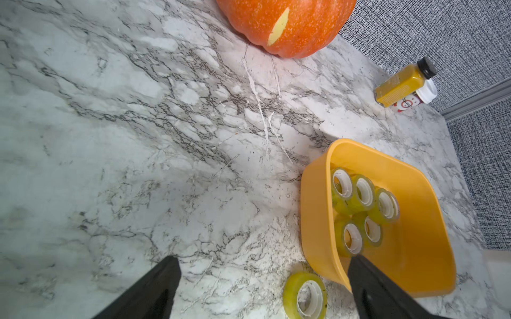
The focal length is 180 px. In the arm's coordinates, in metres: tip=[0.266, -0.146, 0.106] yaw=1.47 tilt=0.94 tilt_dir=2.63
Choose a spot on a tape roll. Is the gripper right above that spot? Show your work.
Tape roll: at (304, 285)
Going straight down, the gripper lands at: (214, 251)
Gap right in the image ≈ 0.095 m
Gap up in the image ≈ -0.034 m
Image right, in the arm's axes = (cos(yaw), sin(yaw)) = (cos(1.47), sin(1.47)) = (0.101, 0.995)
Image up, in the arm's axes = (-sin(yaw), cos(yaw)) = (-0.995, 0.101)
Move = gap right * image right + gap up * image up = 0.095 * (0.101, 0.995) + (-0.034) * (-0.995, 0.101) = (0.043, 0.091) m
New position = tip + move = (0.266, -0.146) + (0.043, 0.091) = (0.309, -0.055) m
Distance to move = sqrt(0.043^2 + 0.091^2) = 0.101 m
Lined up (within 0.02 m)? 0.101 >= 0.02, so no
